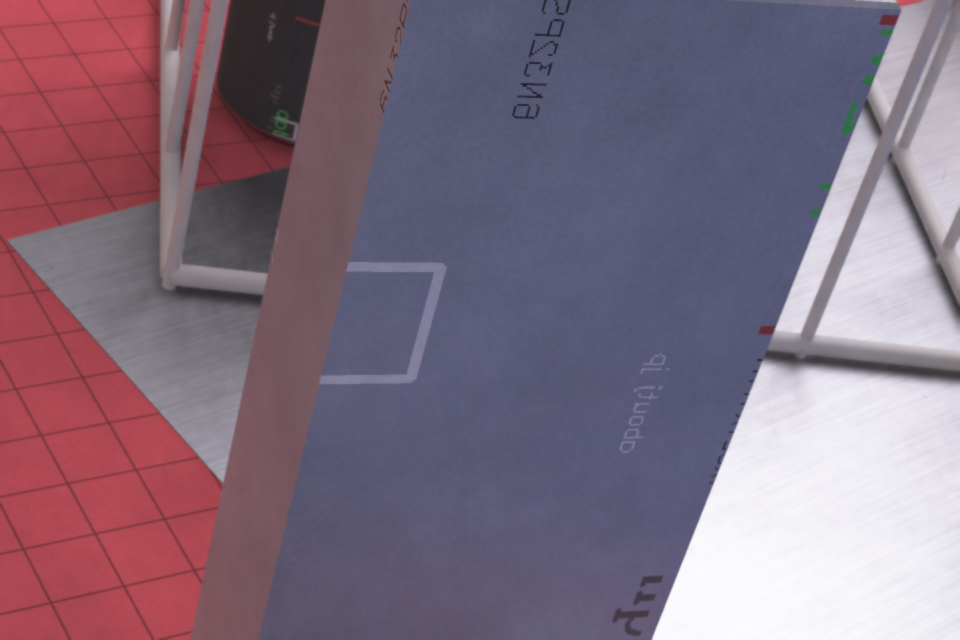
Between the spot at (288,399) and the spot at (198,281), the lens is nearest to the spot at (288,399).
From the look of it, the spot at (465,343) is 36.8 cm from the camera.
From where the picture was taken, the spot at (675,428) is about 39.6 cm away.
The distance between the lens and the spot at (331,400) is 36.8 cm.
In this image, the depth of the spot at (381,538) is roughly 39.3 cm.
The spot at (465,343) and the spot at (331,400) are 2.4 cm apart.
